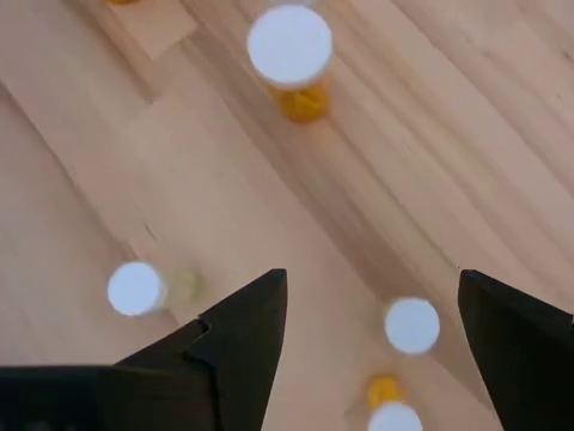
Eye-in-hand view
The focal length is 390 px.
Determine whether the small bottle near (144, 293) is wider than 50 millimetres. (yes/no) no
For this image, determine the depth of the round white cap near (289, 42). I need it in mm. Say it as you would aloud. two hundred ten millimetres
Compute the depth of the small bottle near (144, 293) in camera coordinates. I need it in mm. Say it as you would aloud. one hundred ninety-five millimetres
